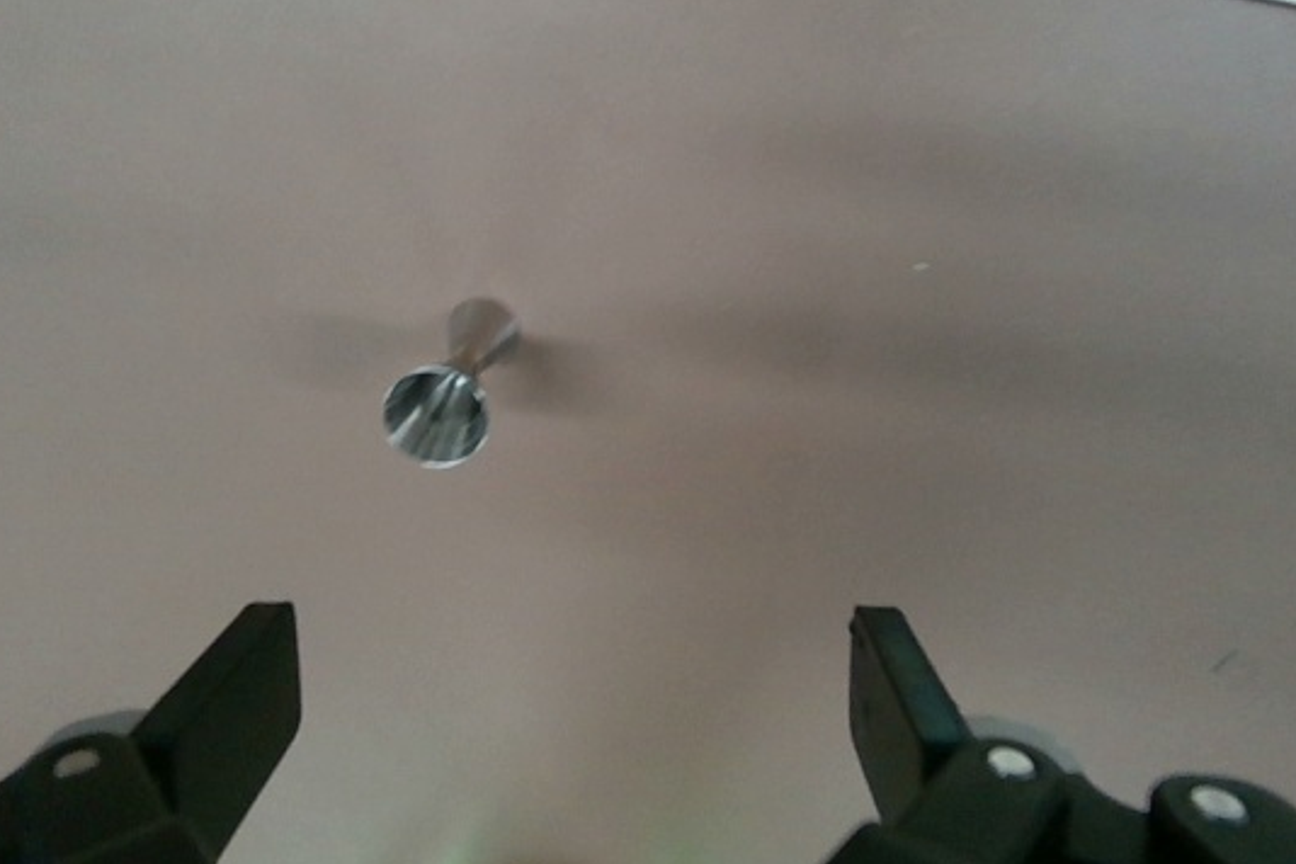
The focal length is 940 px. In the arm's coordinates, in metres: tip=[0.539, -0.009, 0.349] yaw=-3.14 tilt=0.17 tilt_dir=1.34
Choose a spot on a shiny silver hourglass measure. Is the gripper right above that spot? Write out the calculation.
Shiny silver hourglass measure: pixel (435, 406)
Going straight down, the gripper lands at: (639, 254)
Gap right in the picture ≈ -0.089 m
Gap up in the picture ≈ -0.048 m
Picture right, in the arm's axes = (cos(yaw), sin(yaw)) = (cos(-3.14), sin(-3.14)) = (-1.000, -0.002)
Picture up, in the arm's axes = (-sin(yaw), cos(yaw)) = (0.002, -1.000)
Move = gap right × picture right + gap up × picture up = -0.089 × (-1.000, -0.002) + (-0.048) × (0.002, -1.000) = (0.089, 0.048) m
New position = tip + move = (0.539, -0.009) + (0.089, 0.048) = (0.628, 0.039) m
Length of the move = √(0.089² + 0.048²) = 0.101 m
Lined up (within 0.02 m)? 0.101 ≥ 0.02, so no
